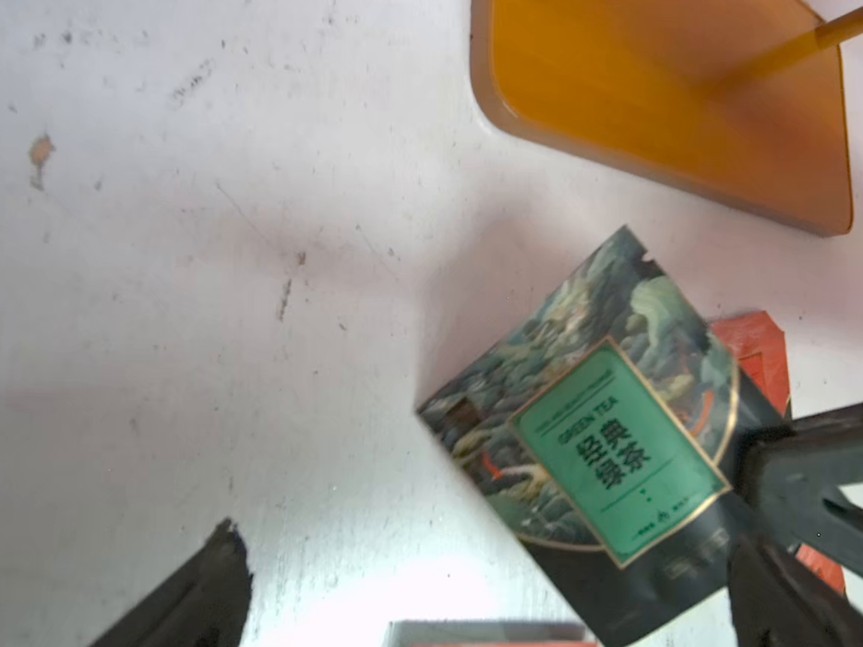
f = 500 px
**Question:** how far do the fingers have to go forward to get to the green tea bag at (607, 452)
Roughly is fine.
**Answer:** approximately 4 cm

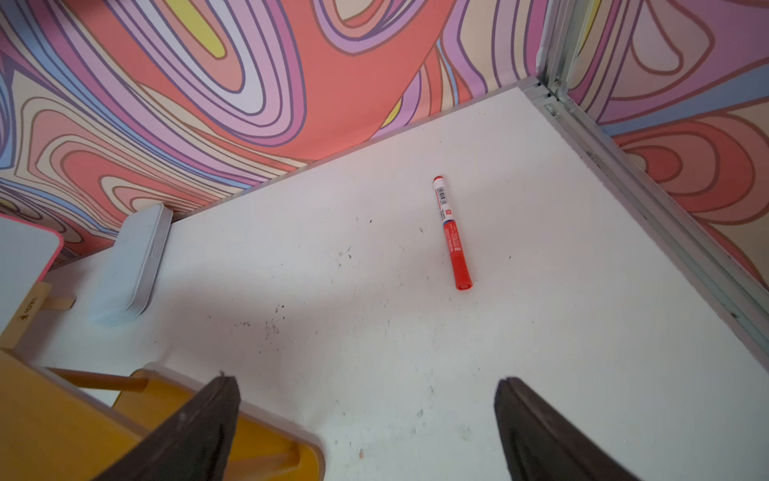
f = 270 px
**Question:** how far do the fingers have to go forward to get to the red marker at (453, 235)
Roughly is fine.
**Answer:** approximately 22 cm

